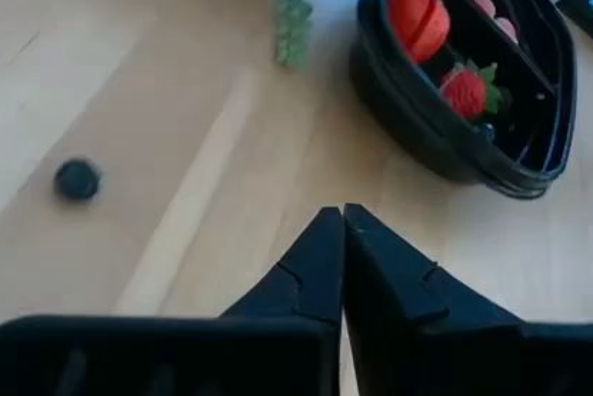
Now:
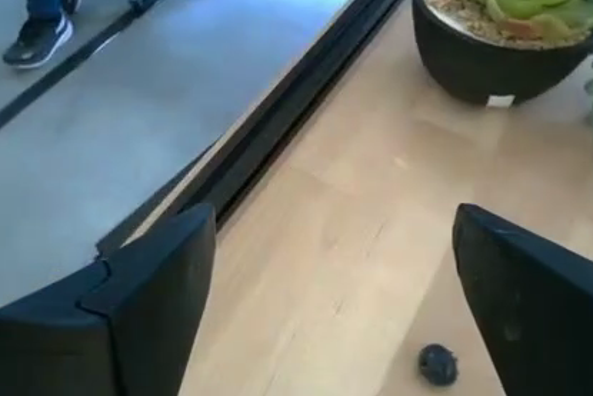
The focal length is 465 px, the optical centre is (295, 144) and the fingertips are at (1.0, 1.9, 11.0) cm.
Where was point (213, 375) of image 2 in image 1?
out of view
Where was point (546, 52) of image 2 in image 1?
out of view
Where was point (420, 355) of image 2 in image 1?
[58, 171]
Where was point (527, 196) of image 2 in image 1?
[206, 38]
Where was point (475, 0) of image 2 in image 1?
out of view
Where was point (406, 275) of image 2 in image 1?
[56, 94]
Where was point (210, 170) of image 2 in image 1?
out of view
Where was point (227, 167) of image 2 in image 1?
out of view
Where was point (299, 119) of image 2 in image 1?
out of view
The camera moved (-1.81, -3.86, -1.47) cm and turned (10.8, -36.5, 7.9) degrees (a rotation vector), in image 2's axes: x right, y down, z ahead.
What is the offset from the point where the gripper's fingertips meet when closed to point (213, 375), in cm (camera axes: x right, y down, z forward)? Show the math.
Match in image 1: out of view, so can't triangulate
Depth by eye ≈ 18.8 cm
Right of the camera = (x - centre x) · depth / focal length = (213 - 295) · 18.8 / 465 = -3.3 cm
Down from the camera = (y - centre y) · depth / focal length = (375 - 144) · 18.8 / 465 = 9.3 cm
From the fingertips = (right, down, depth) - fingertips = (-3.3, 9.3, 18.8) - (1.0, 1.9, 11.0) = (-4.3, 7.4, 7.8) cm
Would the fingertips close on that exact spot? no
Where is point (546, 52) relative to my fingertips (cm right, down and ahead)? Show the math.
Match in image 1: out of view, so can't triangulate
Depth by eye ≈ 21.7 cm
Right of the camera = (x - centre x) · depth / focal length = (546 - 295) · 21.7 / 465 = 11.7 cm
Down from the camera = (y - centre y) · depth / focal length = (52 - 144) · 21.7 / 465 = -4.3 cm
From the fingertips = (right, down, depth) - fingertips = (11.7, -4.3, 21.7) - (1.0, 1.9, 11.0) = (10.7, -6.2, 10.7) cm
Would the fingertips close on that exact spot? no
